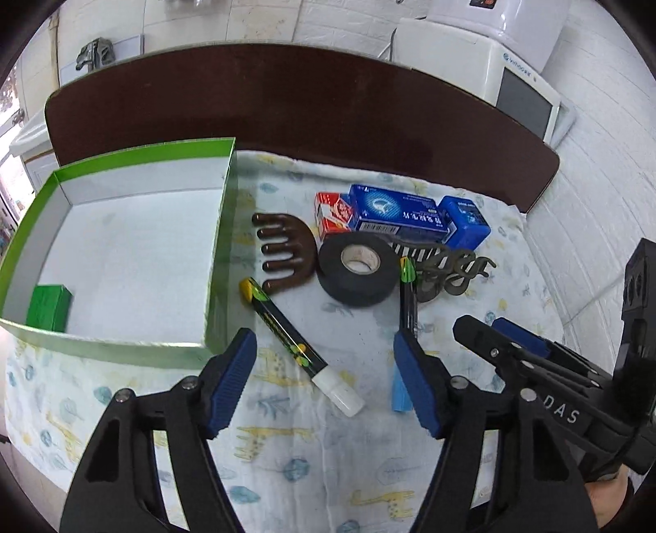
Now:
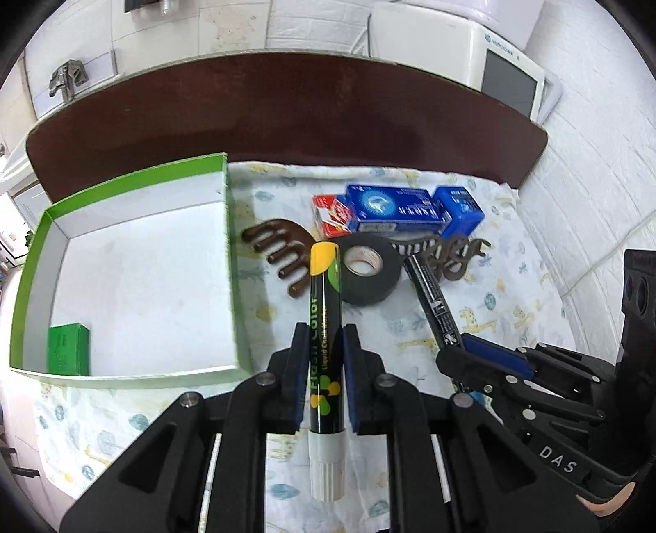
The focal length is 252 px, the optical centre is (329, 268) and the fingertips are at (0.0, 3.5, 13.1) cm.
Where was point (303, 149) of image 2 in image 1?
[313, 146]
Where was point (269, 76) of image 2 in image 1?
[287, 69]
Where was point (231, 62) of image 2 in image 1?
[252, 50]
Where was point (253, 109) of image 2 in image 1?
[268, 100]
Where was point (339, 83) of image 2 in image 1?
[355, 83]
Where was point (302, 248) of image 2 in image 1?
[298, 241]
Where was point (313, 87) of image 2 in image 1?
[329, 85]
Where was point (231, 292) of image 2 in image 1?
[213, 273]
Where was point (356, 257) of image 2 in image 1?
[353, 255]
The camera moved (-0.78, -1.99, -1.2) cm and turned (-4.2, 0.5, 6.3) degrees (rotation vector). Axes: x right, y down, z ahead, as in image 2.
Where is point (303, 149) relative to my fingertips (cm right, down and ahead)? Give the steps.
Match in image 1: (313, 146)
Lens distortion: small
With the camera's turn undone = (313, 146) rotated by (4.2, -0.5, -6.3) degrees = (295, 125)
Shift in y = 125 - 149 = -24 px
Pixels from centre = 125 - 268 = -143 px
Depth = (focal length × move down - pixels from centre × move ahead) / shift = (252 × (-1.99) - (-143) × (-1.2)) / (-24) = (-501.48 - 171.6) / (-24) = -673.08 / (-24) = 28.0 cm
Right of the camera ≈ -3.1 cm
Down from the camera ≈ -14.4 cm
From the fingertips = (right, down, depth) - fingertips = (-3.1, -14.4, 28.0) - (0.0, 3.5, 13.1) = (-3.1, -17.9, 14.9) cm
Between the fingers? no
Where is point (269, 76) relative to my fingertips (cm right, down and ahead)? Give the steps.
Match in image 1: (287, 69)
Lens distortion: too large to triangulate
Depth by eye ≈ 18.5 cm
Right of the camera ≈ -5.8 cm
Down from the camera ≈ -18.4 cm
From the fingertips = (right, down, depth) - fingertips = (-5.8, -18.4, 18.5) - (0.0, 3.5, 13.1) = (-5.8, -21.9, 5.4) cm
Between the fingers? no
